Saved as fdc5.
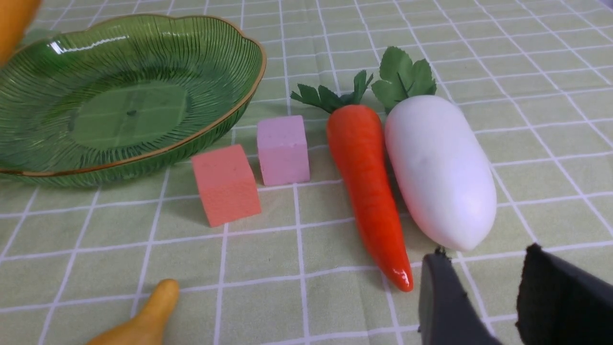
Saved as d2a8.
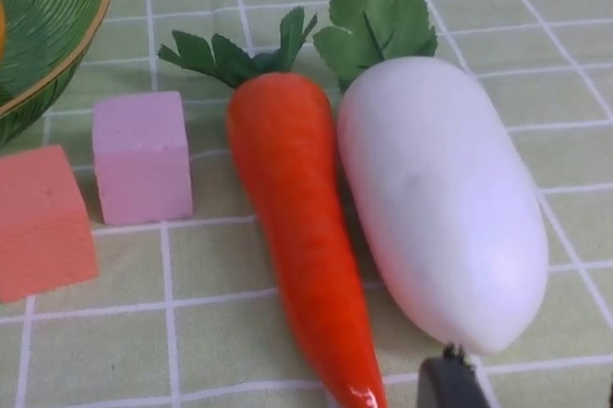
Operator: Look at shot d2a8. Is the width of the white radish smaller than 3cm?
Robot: No
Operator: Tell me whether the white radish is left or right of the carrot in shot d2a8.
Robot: right
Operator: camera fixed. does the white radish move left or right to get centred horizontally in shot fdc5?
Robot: left
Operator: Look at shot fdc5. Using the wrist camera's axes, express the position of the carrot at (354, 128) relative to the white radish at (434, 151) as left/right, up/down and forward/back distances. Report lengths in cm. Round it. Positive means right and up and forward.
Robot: [-5, +2, +5]
